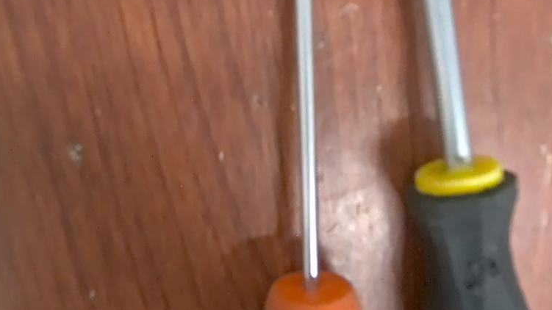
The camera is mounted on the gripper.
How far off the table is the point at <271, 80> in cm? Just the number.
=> 0.0
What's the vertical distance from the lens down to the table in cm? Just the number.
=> 8.5
